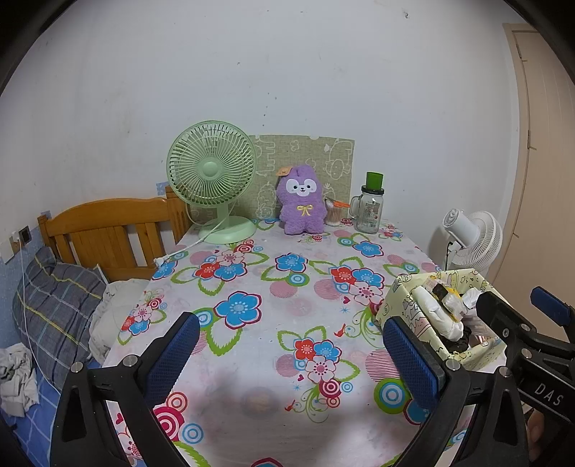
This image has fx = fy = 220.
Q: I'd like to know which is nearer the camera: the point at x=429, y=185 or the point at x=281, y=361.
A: point at x=281, y=361
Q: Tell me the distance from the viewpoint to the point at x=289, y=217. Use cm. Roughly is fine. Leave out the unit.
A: 63
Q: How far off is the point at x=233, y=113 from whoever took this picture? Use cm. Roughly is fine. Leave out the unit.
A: 58
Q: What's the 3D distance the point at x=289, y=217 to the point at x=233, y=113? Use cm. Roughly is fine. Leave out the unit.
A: 38
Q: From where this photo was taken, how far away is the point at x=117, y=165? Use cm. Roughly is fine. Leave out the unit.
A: 59
